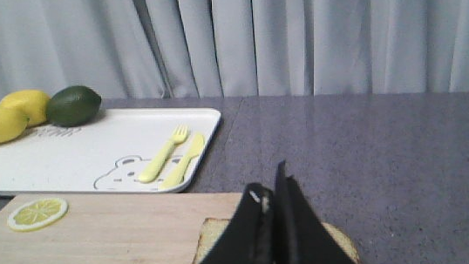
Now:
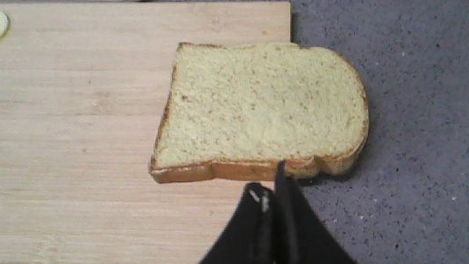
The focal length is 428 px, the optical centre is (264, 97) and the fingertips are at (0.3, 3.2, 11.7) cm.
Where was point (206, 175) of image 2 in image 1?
out of view
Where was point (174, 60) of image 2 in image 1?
[201, 231]
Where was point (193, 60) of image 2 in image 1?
[216, 230]
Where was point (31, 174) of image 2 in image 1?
out of view
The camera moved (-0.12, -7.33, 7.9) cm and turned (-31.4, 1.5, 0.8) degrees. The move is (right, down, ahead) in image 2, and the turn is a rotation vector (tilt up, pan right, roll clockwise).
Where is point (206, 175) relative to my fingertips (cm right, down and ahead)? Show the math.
Match in image 1: out of view, so can't triangulate
Depth ≈ 27.8 cm
Right of the camera = (x − centre x) × depth ÷ focal length = (206 − 264) × 27.8 ÷ 428 = -3.8 cm
Down from the camera = (y − centre y) × depth ÷ focal length = (175 − 97) × 27.8 ÷ 428 = 5.1 cm
From the fingertips = (right, down, depth) − fingertips = (-3.8, 5.1, 27.8) − (0.3, 3.2, 11.7) = (-4.1, 1.9, 16.1) cm
Between the fingers? no
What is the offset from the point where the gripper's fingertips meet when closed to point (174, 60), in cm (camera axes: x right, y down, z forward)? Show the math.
Match in image 1: (201, 231)
Lens distortion: small
Without the rotation = (201, 231) rotated by (31.4, -1.5, -0.8) degrees = (191, -9)
Shift in y = -9 − 60 = -69 px
Pixels from centre = -9 − 97 = -106 px
Depth = (focal length × move down − pixels from centre × move ahead) ÷ shift = (428 × (-7.33) − (-106) × 7.9) ÷ (-69) = (-3137.24 − (-837.4)) ÷ (-69) = -2299.84 ÷ (-69) = 33.3 cm
Right of the camera = (x − centre x) × depth ÷ focal length = (174 − 264) × 33.3 ÷ 428 = -7.0 cm
Down from the camera = (y − centre y) × depth ÷ focal length = (60 − 97) × 33.3 ÷ 428 = -2.9 cm
From the fingertips = (right, down, depth) − fingertips = (-7.0, -2.9, 33.3) − (0.3, 3.2, 11.7) = (-7.3, -6.1, 21.6) cm
Between the fingers? no
